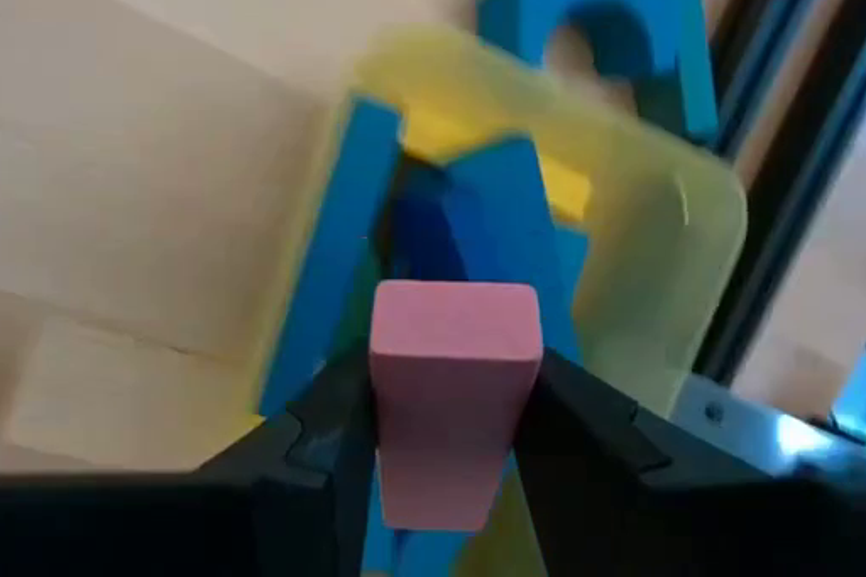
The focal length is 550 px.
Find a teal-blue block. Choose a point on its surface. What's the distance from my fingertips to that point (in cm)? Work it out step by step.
Where the fingertips would meet: pixel (444, 361), depth: about 10.9 cm
Teal-blue block: pixel (369, 153), depth: about 15.3 cm
Forward = object depth - fingertip depth = 15.3 - 10.9 = 4.4 cm
Right of the fingertips: about -1.7 cm
Down from the fingertips: about -5.1 cm
Distance = sqrt(forward^2 + right^2 + down^2) = sqrt(4.4^2 + (-1.7)^2 + (-5.1)^2) = 6.9 cm
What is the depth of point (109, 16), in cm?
16.2
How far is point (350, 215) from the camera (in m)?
0.16
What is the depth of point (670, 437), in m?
0.06
